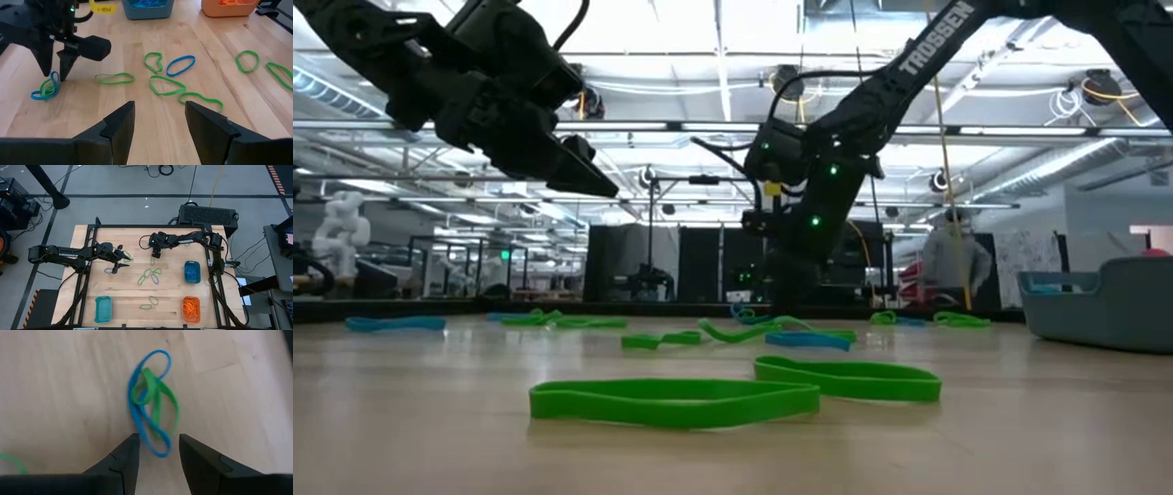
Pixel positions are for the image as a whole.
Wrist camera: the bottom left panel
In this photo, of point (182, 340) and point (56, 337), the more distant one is point (182, 340).
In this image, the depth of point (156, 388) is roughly 11 centimeters.
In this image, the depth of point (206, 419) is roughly 13 centimeters.
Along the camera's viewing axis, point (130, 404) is 11 centimeters out.
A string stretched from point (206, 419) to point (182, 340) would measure 6 centimeters.
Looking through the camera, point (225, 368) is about 14 centimeters away.
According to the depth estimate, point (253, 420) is 14 centimeters from the camera.
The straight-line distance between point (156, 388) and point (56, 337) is 7 centimeters.
